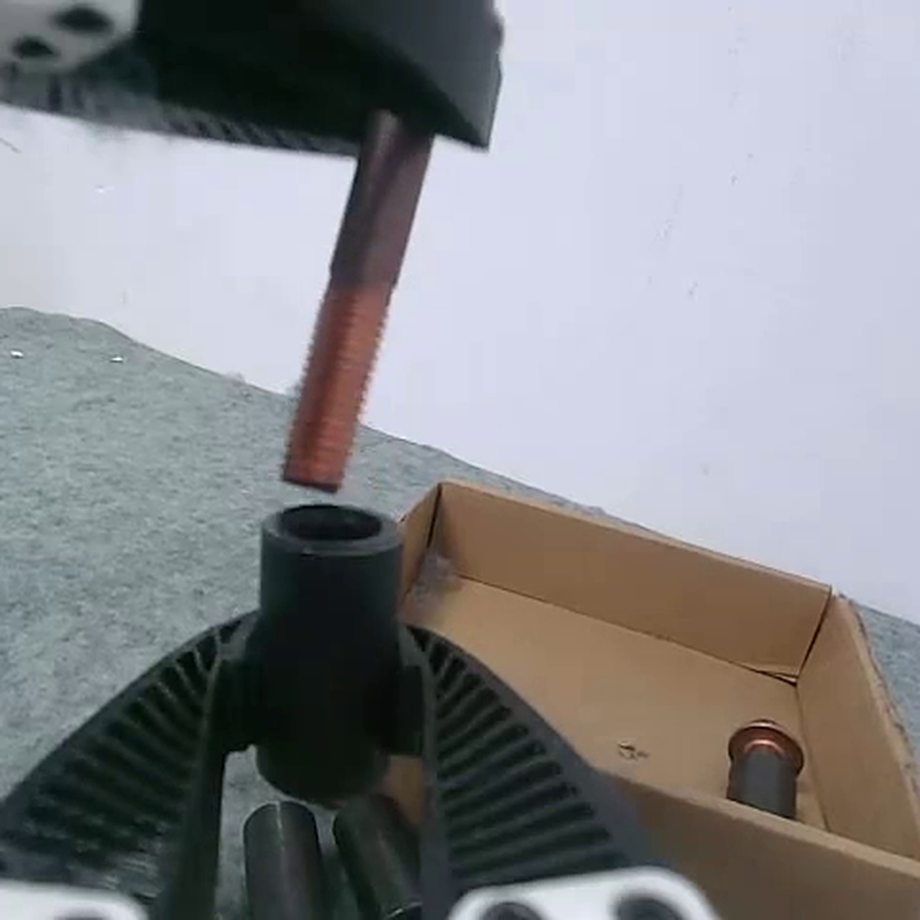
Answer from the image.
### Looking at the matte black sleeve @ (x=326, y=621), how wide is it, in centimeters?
About 2.0 centimeters across.

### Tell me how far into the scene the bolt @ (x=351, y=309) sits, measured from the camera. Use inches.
It's 4.3 inches away.

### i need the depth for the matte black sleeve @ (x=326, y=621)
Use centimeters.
It's roughly 10.5 centimeters from the lens.

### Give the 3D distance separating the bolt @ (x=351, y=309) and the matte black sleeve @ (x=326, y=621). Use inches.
Estimated: 1.5 inches.

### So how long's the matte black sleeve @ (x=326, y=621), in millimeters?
39 millimeters.

